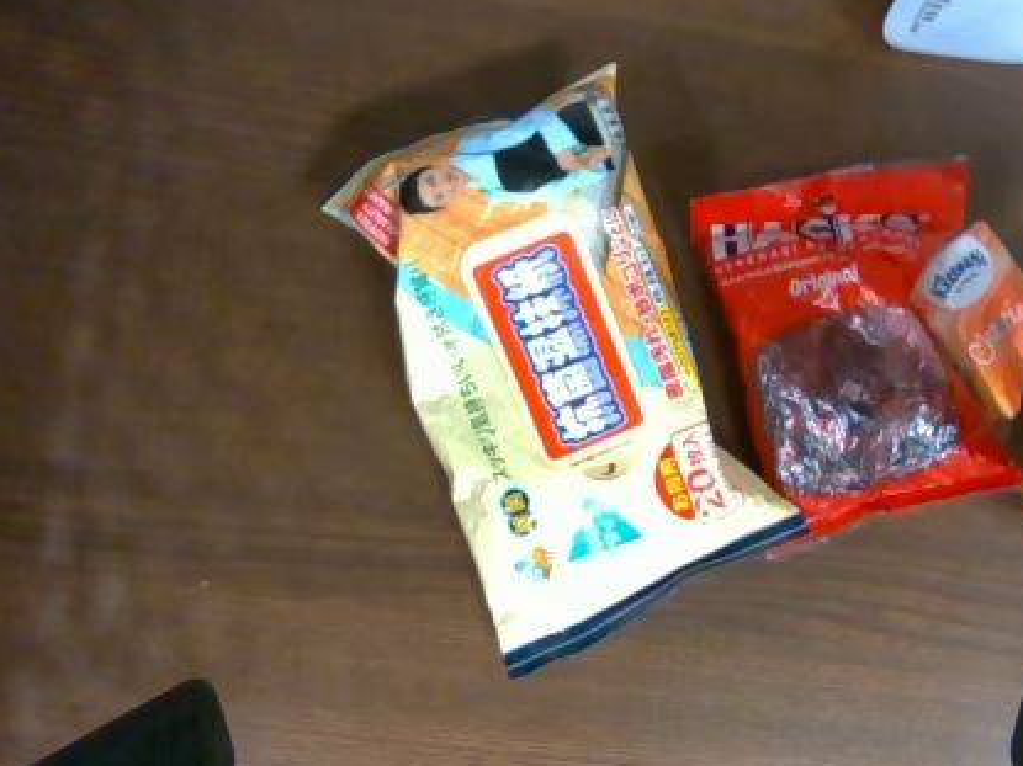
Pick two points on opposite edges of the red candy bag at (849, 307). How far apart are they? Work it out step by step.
Actual size ~ 14.2 cm
Edge pixels: (824, 177), (888, 508)
Size in the image = sqrt((888 - 824)**2 + (508 - 177)**2) = 337 px
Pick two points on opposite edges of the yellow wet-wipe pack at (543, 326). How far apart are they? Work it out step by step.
Actual size ~ 20.4 cm
Edge pixels: (462, 129), (656, 600)
Size in the image = sqrt((656 - 462)**2 + (600 - 129)**2) = 509 px
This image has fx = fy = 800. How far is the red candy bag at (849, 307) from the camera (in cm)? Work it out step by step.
Depth = focal length * actual size / size in the image = 800 * 14.2 / 337 = 33.7 cm
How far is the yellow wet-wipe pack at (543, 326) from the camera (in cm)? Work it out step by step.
Depth = focal length * actual size / size in the image = 800 * 20.4 / 509 = 32.1 cm
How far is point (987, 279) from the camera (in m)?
0.34
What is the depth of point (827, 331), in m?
0.33
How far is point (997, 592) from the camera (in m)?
0.37
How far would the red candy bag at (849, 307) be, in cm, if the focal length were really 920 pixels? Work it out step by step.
Depth = focal length * actual size / size in the image = 920 * 14.2 / 337 = 38.8 cm
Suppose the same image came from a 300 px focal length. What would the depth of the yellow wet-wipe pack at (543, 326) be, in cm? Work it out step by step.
Depth = focal length * actual size / size in the image = 300 * 20.4 / 509 = 12.0 cm
